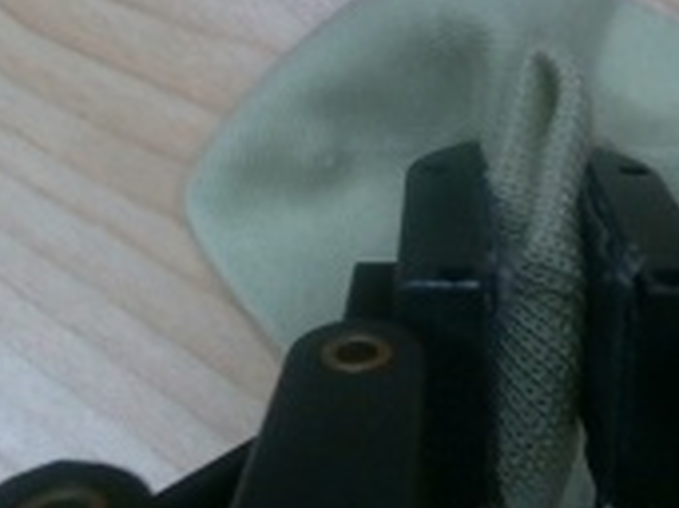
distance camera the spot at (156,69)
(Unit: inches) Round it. Around 5 in
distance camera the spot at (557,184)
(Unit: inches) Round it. Around 4 in
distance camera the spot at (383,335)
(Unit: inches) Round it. Around 3 in
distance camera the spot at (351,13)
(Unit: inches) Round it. Around 4 in
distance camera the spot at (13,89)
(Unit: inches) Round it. Around 5 in
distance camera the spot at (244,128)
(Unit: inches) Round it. Around 4 in
